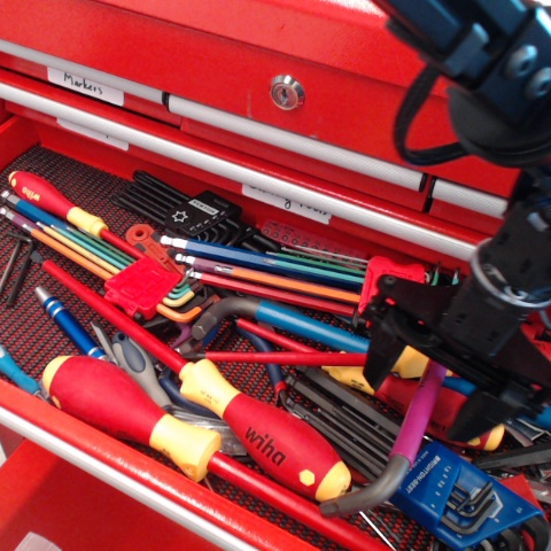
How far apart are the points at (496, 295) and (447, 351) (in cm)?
6.3
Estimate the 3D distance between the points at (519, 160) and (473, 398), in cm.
21.0
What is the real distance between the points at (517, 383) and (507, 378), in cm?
0.9
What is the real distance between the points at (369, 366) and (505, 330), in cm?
8.1
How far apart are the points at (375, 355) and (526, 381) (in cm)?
7.4
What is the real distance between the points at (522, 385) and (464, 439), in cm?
5.0
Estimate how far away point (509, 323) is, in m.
0.317
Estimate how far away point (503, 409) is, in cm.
34.5
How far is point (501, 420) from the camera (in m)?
0.351
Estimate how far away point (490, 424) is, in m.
0.356
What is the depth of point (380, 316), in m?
0.364
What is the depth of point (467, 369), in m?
0.355
